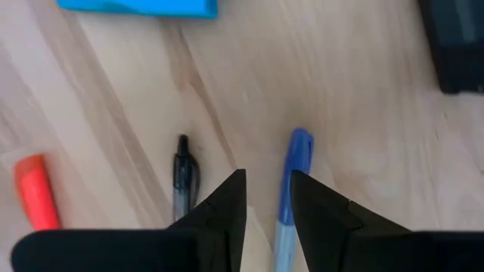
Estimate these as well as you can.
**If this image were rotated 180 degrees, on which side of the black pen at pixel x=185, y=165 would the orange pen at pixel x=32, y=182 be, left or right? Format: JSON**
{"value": "right"}

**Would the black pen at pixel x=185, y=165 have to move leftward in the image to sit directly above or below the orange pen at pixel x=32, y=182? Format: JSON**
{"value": "yes"}

